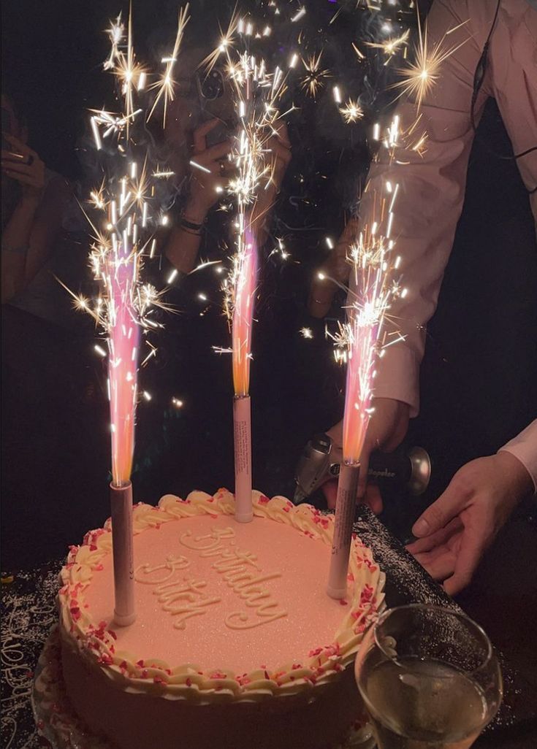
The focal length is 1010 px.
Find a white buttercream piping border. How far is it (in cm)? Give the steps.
Pixel: (216, 678)
Opposite edges: (61, 612), (383, 606)
Size in the image = √((383 − 61)² + (612 − 606)²) = 322 px
Actual size ≈ 21.9 cm
Depth = focal length × actual size ÷ size in the image = 1010 × 21.9 ÷ 322 = 68.7 cm
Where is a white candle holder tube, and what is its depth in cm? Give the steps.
Pixel: (122, 553)
Opposite edges: (120, 486), (125, 625)
Size in the image = √((125 − 120)² + (625 − 486)²) = 139 px
Actual size ≈ 9.4 cm
Depth = focal length × actual size ÷ size in the image = 1010 × 9.4 ÷ 139 = 68.3 cm
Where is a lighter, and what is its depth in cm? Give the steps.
Pixel: (378, 467)
Opposite edges: (296, 466), (429, 469)
Size in the image = √((429 − 296)² + (469 − 466)²) = 133 px
Actual size ≈ 12.5 cm
Depth = focal length × actual size ÷ size in the image = 1010 × 12.5 ÷ 133 = 94.9 cm
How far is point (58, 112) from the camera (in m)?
0.77
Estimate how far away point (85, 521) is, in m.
0.93
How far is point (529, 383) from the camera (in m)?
0.85
